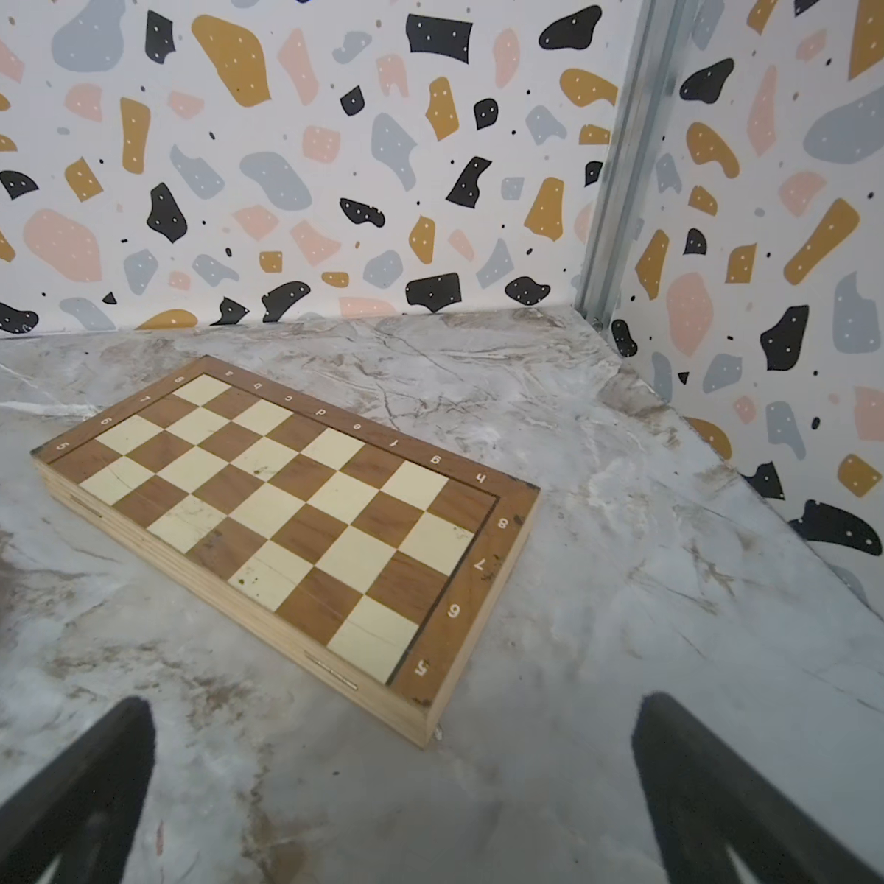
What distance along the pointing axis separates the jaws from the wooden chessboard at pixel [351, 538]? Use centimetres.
I'd say 11.7 cm.

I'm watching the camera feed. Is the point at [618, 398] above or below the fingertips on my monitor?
In the frame, the point at [618, 398] is above the fingertips.

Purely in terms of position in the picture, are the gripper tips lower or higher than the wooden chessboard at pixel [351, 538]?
The gripper tips are lower in the picture.

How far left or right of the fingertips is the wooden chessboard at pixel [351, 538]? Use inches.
Should be 0.9 in to the left.

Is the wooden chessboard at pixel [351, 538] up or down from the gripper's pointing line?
Shift down.

